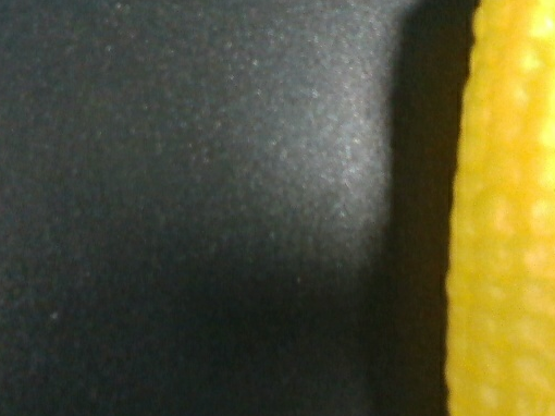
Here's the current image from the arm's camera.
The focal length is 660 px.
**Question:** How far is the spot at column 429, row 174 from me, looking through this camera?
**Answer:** ~4.1 in

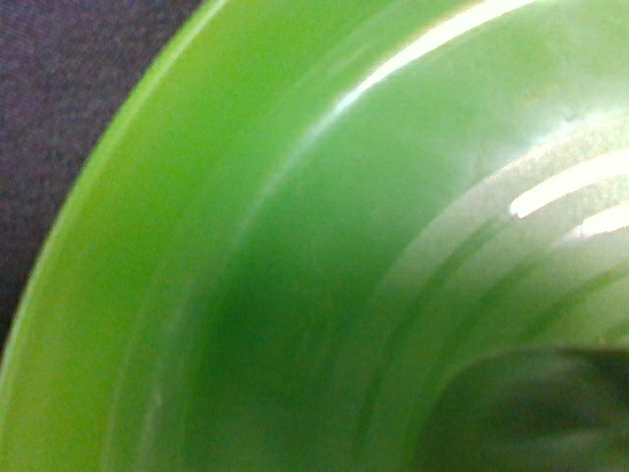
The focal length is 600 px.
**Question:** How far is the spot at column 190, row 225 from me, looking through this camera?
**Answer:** ~3.1 in

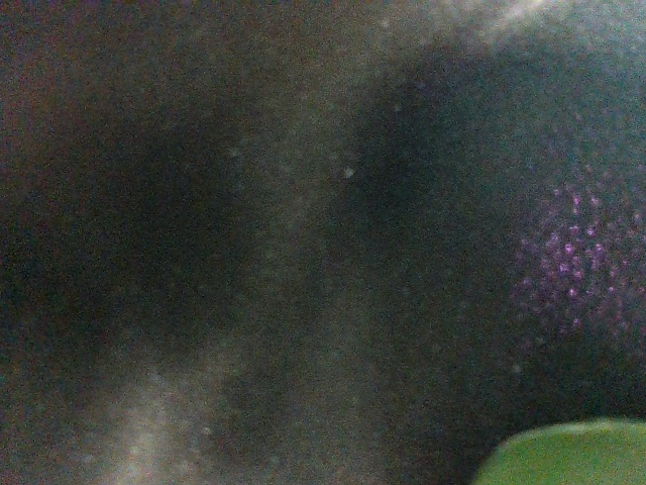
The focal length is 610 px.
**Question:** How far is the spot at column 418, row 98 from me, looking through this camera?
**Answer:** ~2.6 in

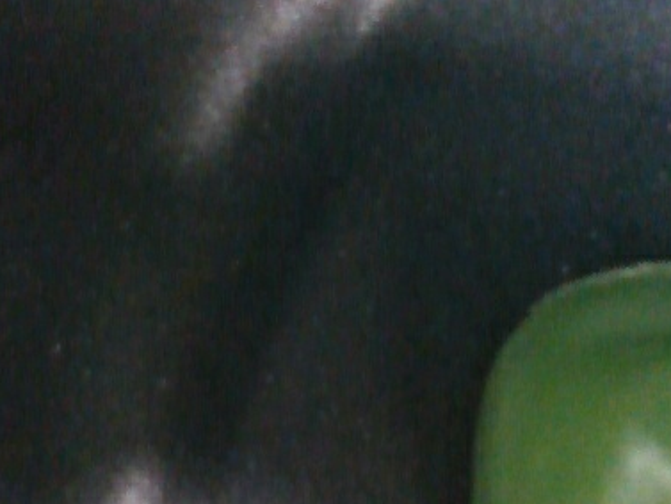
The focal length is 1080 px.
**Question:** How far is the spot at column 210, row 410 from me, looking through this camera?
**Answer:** ~3.8 in

